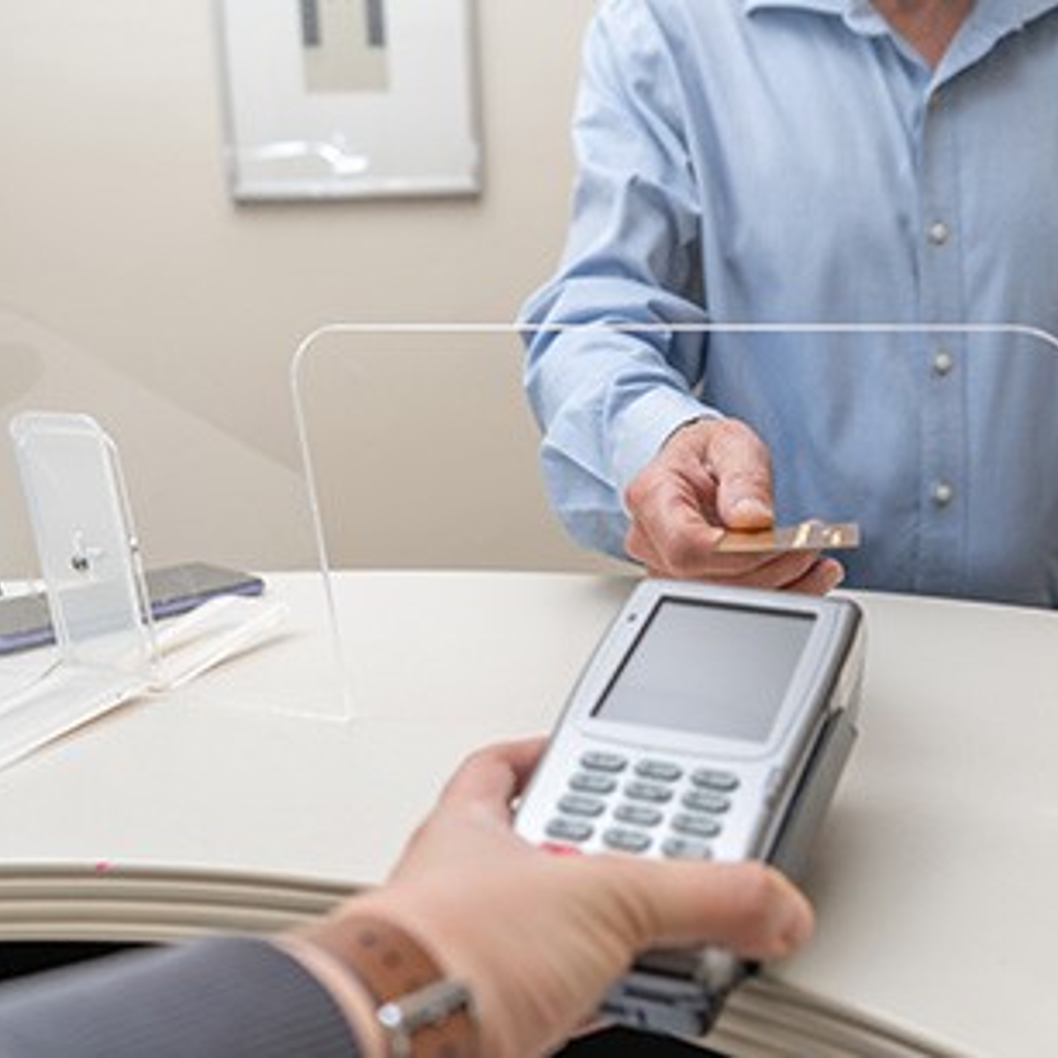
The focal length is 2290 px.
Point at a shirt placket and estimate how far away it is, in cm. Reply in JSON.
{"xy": [939, 349], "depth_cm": 175.8}
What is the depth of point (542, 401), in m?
1.777
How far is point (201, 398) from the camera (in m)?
1.865
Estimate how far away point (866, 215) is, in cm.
193.1
